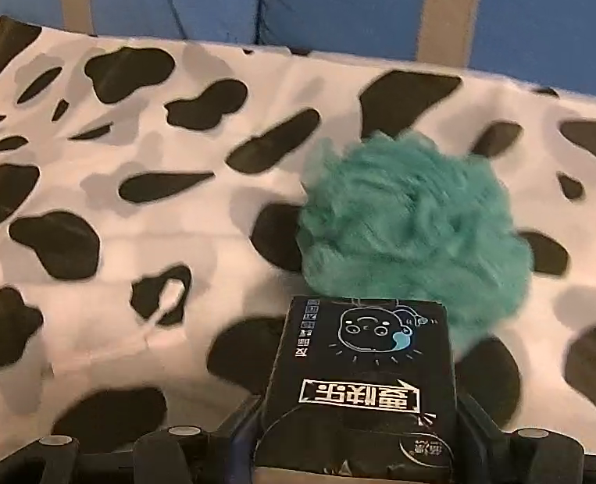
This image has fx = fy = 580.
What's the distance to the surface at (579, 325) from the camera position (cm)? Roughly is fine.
31 centimetres
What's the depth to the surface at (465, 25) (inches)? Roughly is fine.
17 inches
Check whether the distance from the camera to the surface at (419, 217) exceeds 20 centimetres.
yes
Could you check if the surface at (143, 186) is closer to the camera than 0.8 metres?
yes
